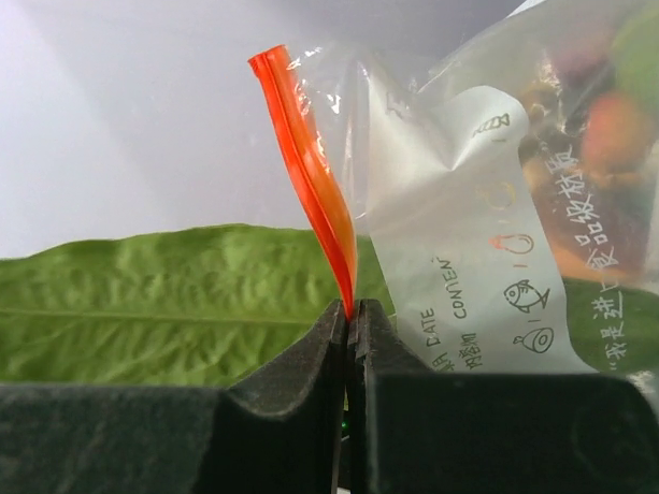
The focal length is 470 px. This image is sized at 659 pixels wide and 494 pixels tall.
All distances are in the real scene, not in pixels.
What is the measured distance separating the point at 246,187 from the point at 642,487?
69.7 cm

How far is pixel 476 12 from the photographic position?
710mm

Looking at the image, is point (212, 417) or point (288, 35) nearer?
point (212, 417)

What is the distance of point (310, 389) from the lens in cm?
7.8

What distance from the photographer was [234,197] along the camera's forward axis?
70.2 centimetres

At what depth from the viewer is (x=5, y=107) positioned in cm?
65.9

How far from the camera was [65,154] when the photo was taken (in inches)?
26.50

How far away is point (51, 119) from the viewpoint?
667 mm

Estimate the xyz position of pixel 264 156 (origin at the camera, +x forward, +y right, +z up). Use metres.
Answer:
(0.700, -0.093, 0.133)

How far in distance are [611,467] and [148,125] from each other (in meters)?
0.729

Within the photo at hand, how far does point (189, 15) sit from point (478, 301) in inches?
25.91

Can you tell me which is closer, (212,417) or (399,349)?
(212,417)

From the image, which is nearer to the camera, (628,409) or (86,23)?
(628,409)

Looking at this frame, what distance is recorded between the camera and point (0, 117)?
659 millimetres

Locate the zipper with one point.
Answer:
[311, 190]

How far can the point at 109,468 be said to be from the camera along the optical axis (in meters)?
0.032

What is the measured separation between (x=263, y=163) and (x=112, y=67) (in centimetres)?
23.6

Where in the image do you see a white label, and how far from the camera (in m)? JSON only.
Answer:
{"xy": [469, 284], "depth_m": 0.166}

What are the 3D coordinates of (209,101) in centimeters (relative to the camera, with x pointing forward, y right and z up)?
(68.5, -16.9, 20.7)
